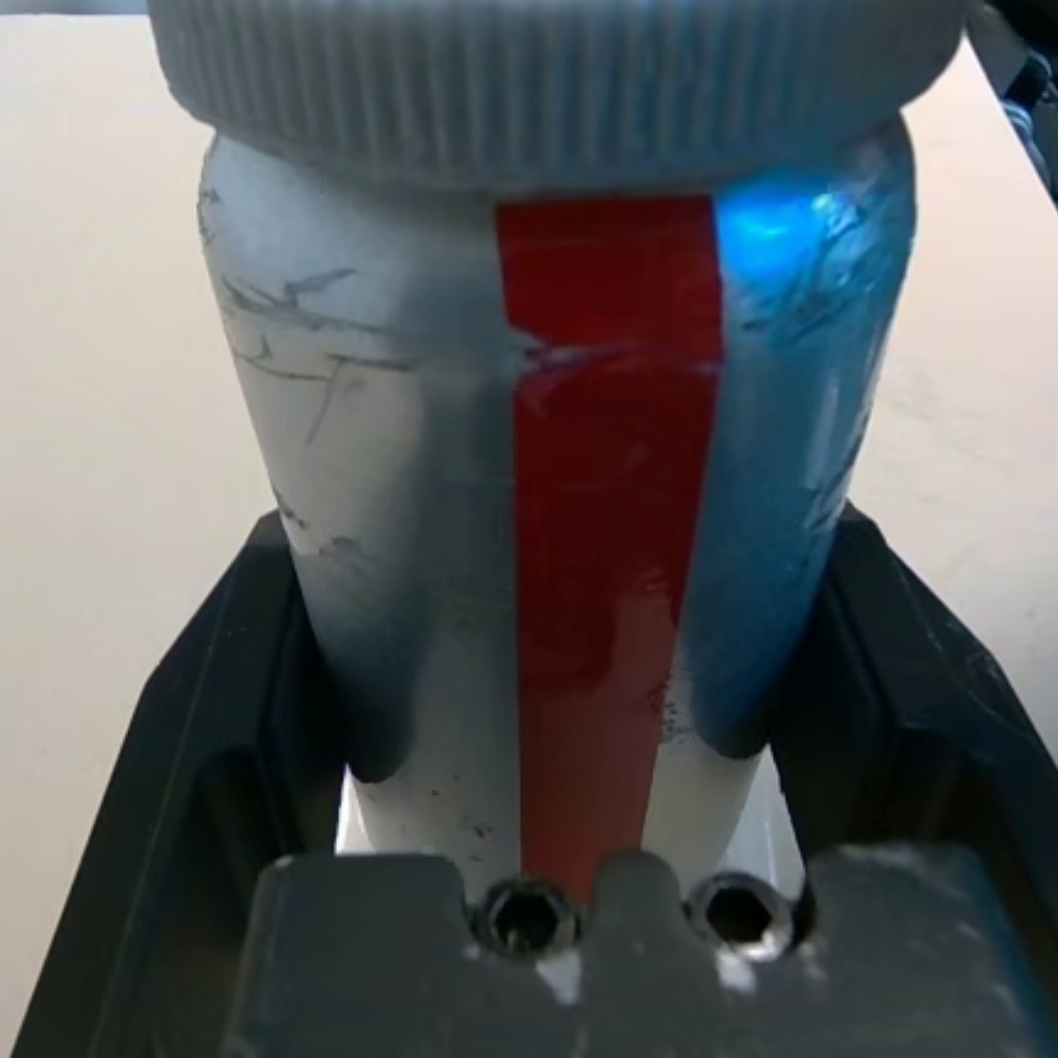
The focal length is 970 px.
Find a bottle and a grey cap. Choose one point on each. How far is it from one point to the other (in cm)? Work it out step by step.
Bottle: pixel (558, 180), depth ≈ 6.0 cm
Grey cap: pixel (509, 38), depth ≈ 5.5 cm
Offset in the image plane ≈ 0.8 cm
Depth offset = 6.0 − 5.5 = 0.5 cm
Straight-line distance = √(offset in the image plane² + depth offset²) = √(0.8² + 0.5²) = 0.9 cm
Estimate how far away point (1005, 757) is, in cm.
8.1
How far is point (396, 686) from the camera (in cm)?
9.4
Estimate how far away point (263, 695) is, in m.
0.091
